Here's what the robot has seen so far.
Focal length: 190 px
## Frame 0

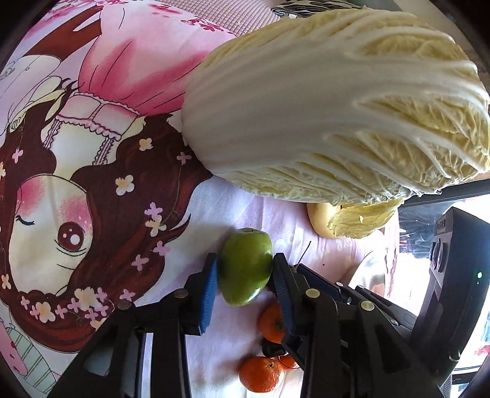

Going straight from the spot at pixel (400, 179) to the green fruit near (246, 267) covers 0.095 m.
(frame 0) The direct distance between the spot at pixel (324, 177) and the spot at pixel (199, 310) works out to 0.075 m.
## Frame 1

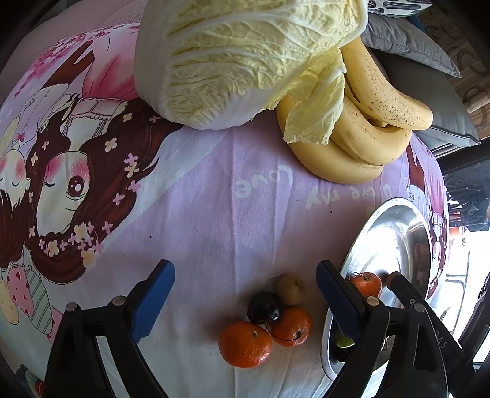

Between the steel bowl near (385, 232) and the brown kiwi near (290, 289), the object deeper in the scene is the steel bowl.
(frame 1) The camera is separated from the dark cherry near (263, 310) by 0.125 m.
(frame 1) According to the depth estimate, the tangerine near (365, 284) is 0.141 m from the camera.
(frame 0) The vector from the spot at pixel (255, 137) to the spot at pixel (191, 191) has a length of 0.072 m.
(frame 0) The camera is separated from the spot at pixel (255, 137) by 0.067 m.
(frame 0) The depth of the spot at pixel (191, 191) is 0.125 m.
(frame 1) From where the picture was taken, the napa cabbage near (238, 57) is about 0.056 m away.
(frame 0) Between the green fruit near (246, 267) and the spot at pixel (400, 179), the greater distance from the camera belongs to the green fruit near (246, 267).
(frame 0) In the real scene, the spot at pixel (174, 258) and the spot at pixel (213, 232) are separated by 0.033 m, point to point.
